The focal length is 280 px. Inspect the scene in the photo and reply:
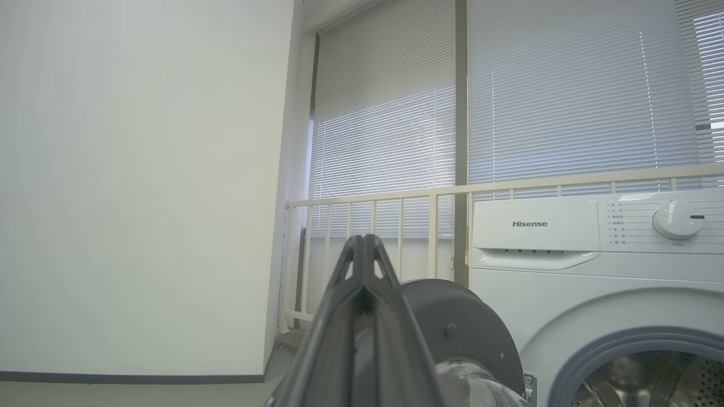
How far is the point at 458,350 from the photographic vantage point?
13.83 inches
